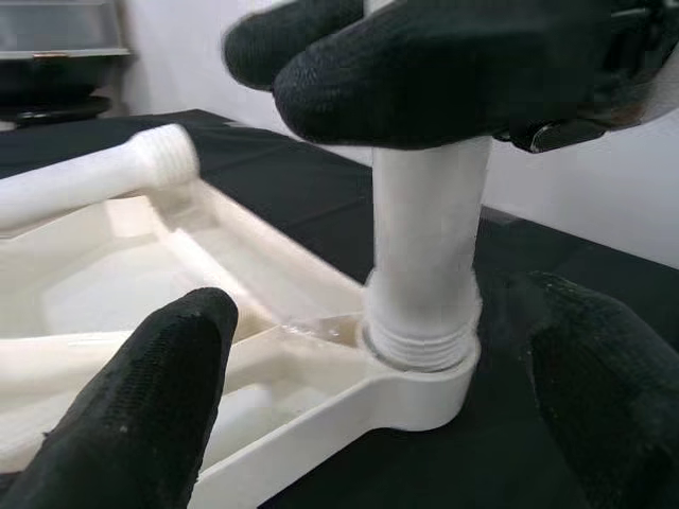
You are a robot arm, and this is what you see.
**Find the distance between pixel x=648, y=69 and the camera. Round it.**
0.10 metres.

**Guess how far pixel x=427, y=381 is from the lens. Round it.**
0.20 metres.

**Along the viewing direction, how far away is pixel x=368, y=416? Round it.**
0.20 metres.

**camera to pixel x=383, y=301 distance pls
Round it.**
0.20 metres.

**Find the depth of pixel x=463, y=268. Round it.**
0.18 metres.

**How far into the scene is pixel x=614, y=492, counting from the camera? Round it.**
0.06 metres.

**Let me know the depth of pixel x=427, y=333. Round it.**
0.19 metres.

